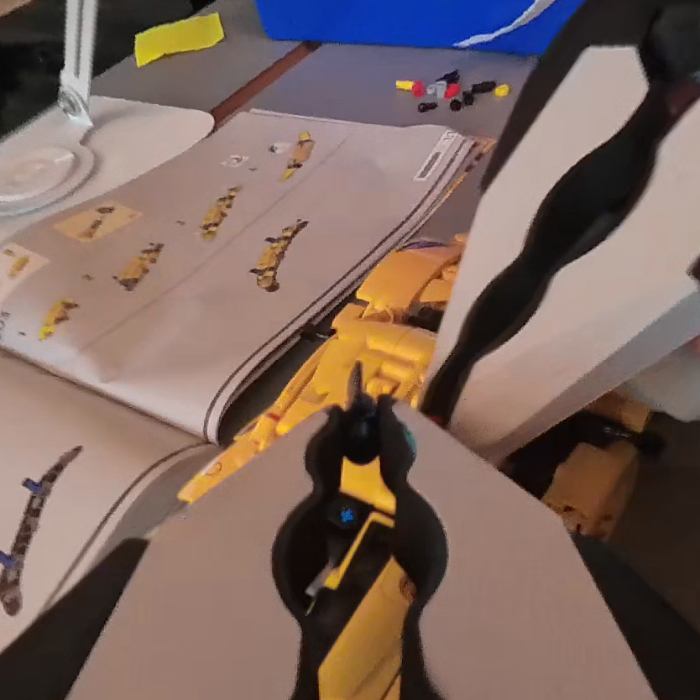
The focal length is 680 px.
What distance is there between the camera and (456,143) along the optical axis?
1.375 feet

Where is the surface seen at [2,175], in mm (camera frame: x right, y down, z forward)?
(-233, -110, 495)

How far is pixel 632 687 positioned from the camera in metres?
0.07

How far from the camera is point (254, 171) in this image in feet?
1.49

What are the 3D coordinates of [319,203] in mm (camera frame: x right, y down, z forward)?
(-16, -78, 410)

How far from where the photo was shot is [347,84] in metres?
0.52

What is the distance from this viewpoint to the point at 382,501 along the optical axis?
172mm

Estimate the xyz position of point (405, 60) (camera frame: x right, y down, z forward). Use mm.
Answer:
(42, -200, 534)

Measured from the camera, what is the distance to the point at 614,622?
2.99 inches

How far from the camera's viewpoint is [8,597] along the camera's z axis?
0.783 feet

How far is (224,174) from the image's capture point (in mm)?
456

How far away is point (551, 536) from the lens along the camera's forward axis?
91mm
